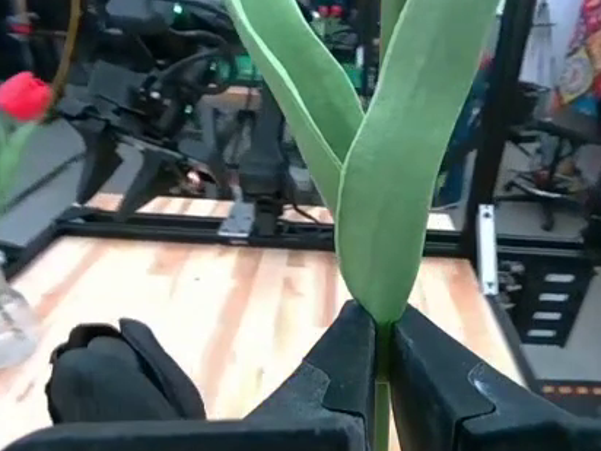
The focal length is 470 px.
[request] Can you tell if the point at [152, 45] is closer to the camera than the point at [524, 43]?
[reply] Yes.
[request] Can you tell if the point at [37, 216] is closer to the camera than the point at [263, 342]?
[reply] No.
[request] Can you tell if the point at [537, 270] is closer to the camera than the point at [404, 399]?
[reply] No.
